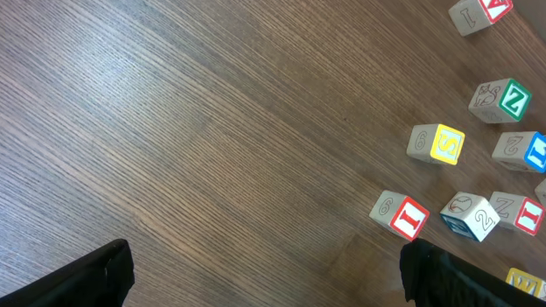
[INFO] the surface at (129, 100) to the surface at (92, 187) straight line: 71 millimeters
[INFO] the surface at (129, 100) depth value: 214 millimeters
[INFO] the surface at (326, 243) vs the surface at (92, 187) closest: the surface at (92, 187)
